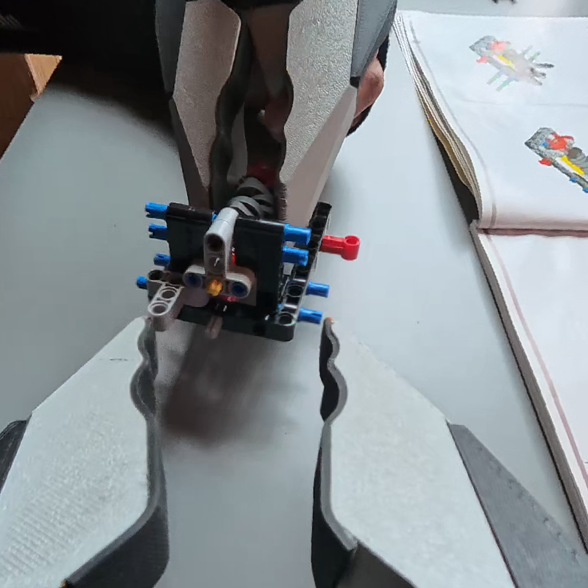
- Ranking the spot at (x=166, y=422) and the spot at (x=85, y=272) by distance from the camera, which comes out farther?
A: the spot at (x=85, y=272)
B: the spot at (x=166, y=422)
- A: the spot at (x=85, y=272)
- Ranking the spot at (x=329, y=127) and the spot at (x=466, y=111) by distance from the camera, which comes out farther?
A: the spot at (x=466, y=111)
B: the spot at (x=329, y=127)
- A: the spot at (x=466, y=111)
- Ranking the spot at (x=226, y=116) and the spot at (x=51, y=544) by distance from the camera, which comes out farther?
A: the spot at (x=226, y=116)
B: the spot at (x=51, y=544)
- A: the spot at (x=226, y=116)
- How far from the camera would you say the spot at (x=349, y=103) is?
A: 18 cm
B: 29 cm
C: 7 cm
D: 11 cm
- A: 18 cm
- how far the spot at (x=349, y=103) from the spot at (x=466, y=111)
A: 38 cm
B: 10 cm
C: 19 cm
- C: 19 cm
